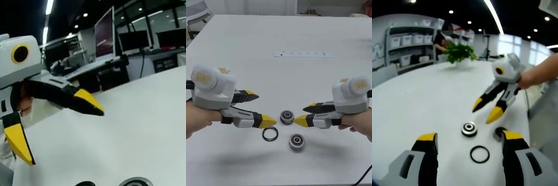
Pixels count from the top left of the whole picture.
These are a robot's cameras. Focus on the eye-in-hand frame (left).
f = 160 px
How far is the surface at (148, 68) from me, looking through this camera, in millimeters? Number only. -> 2006
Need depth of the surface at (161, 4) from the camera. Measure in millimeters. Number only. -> 3116
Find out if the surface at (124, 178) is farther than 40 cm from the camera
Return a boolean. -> false
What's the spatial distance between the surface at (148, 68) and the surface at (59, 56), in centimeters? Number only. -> 215.3
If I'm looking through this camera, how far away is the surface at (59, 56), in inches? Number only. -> 136.9
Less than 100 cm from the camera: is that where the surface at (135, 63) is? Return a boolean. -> false
